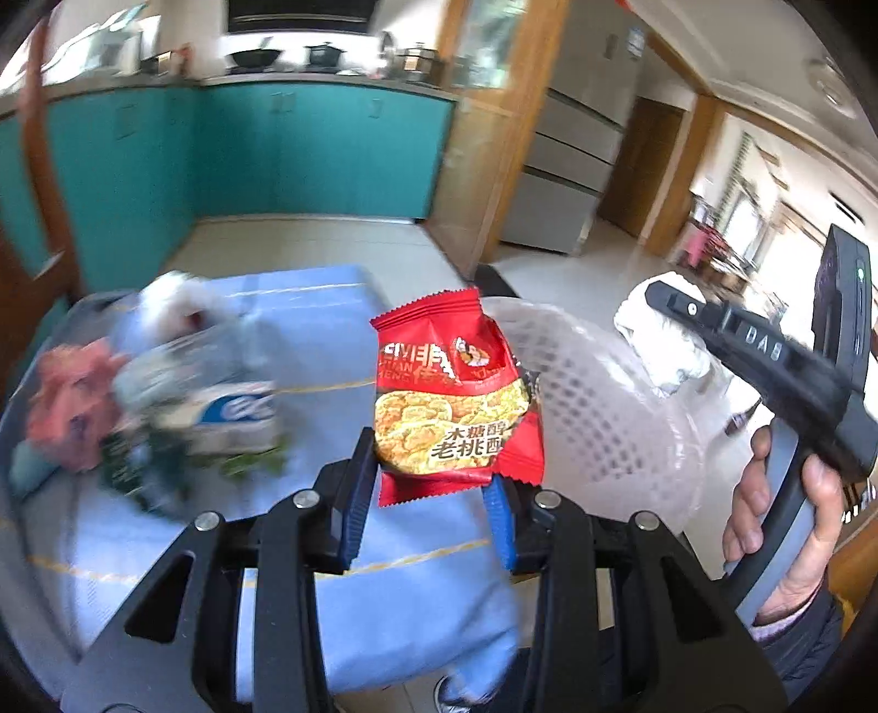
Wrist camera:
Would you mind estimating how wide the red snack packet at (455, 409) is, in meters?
0.053

